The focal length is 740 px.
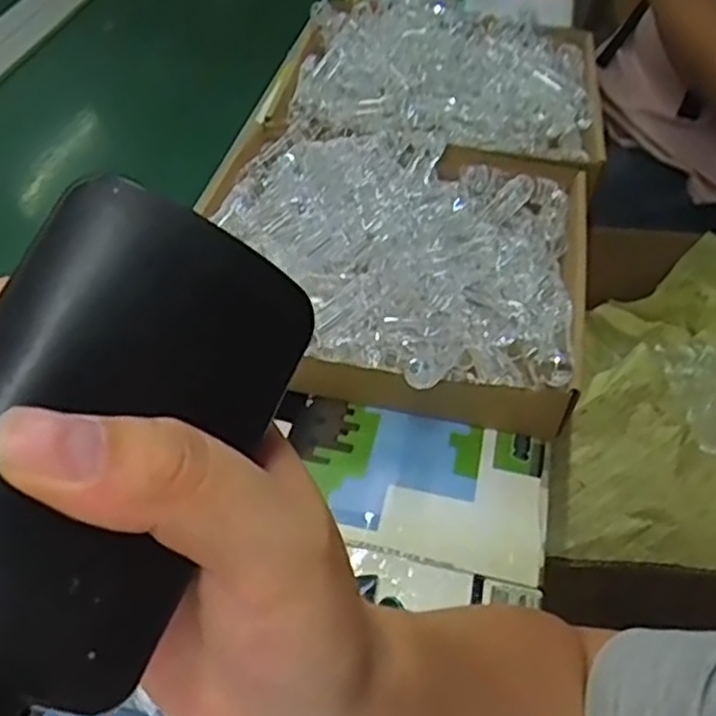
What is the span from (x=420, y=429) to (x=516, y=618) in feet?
0.73

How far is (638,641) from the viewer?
31.9cm

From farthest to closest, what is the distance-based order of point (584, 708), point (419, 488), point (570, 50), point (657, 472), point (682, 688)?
point (570, 50) > point (657, 472) > point (419, 488) > point (584, 708) > point (682, 688)

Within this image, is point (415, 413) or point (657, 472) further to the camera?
point (657, 472)

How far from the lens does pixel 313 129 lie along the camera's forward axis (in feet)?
2.19

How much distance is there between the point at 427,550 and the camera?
47.0 centimetres

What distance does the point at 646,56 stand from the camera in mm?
964

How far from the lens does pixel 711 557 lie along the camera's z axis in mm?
650

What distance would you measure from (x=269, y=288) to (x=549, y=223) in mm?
499

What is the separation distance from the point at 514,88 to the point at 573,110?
64mm

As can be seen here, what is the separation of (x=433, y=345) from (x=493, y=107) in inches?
12.86

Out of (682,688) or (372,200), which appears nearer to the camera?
(682,688)

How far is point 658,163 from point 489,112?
1.198 ft

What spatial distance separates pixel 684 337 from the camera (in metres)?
0.89

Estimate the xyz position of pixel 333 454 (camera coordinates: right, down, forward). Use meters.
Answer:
(-0.017, 0.067, 0.515)

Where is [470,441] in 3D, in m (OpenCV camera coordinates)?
(0.080, 0.059, 0.527)

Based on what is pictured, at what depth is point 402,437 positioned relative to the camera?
0.52m

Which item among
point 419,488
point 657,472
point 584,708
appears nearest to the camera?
point 584,708

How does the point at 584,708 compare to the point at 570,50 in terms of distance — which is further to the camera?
the point at 570,50

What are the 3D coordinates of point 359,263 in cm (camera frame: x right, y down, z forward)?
(0.1, -7.2, 56.6)

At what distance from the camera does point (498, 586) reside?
1.490 ft

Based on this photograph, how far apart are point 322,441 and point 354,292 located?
108 mm

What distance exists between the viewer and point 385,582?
1.516ft
